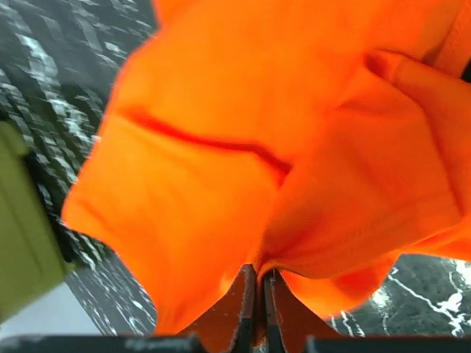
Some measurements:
[request] How far is it, along the gripper's heading, from the fingertips to the orange cloth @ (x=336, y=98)? Reply in plain English.
[reply] The gripper's remaining advance to be level with the orange cloth is 4.3 inches.
[request] Sideways, where's the orange cloth compared to the fingertips? Reply in plain English.
[reply] Measured left/right from the fingertips, the orange cloth sits 1.8 inches to the right.
